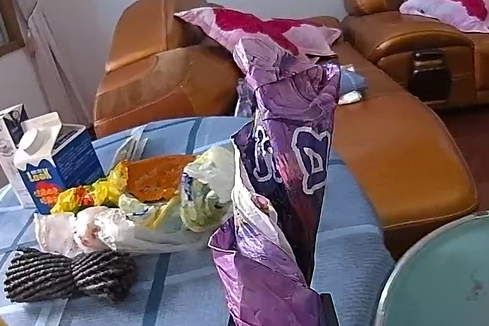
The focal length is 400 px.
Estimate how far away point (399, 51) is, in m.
1.597
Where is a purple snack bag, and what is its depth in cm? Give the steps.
Location: (262, 250)
Edge pixels: (210, 247), (314, 250)
Span in pixels = √((314 − 210)² + (250 − 247)²) = 104 px
Actual span ≈ 3.3 cm
Depth = focal length × actual span / span in pixels = 400 × 3.3 / 104 = 12.7 cm
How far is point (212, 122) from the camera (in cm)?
50.7
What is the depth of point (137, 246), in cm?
27.2
